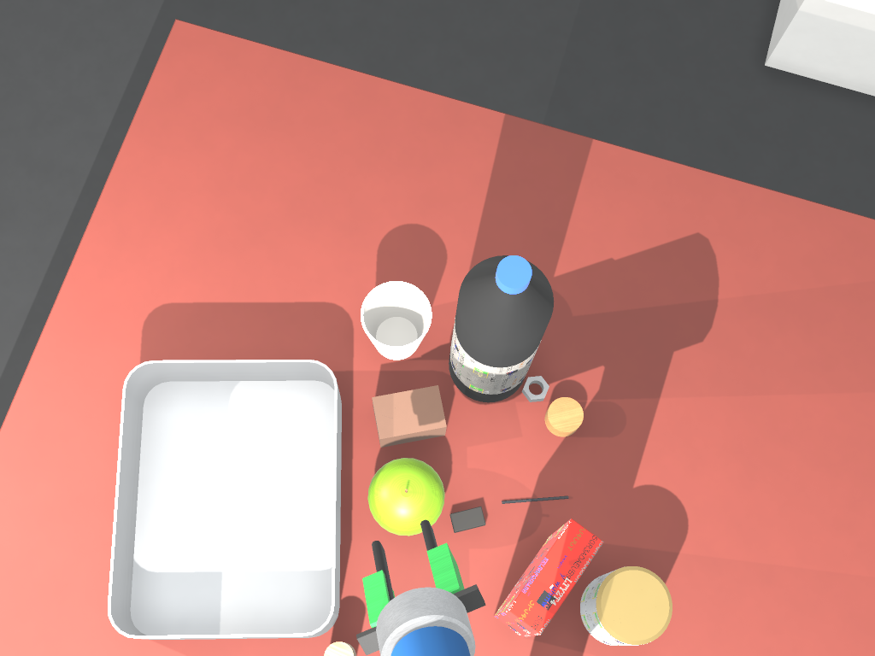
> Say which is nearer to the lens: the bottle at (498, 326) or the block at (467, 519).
The bottle
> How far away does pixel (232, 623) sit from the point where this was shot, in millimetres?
1142 mm
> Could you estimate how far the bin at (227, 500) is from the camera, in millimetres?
1178 mm
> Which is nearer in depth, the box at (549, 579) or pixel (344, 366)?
The box at (549, 579)
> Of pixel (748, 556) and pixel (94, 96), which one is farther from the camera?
Pixel (94, 96)
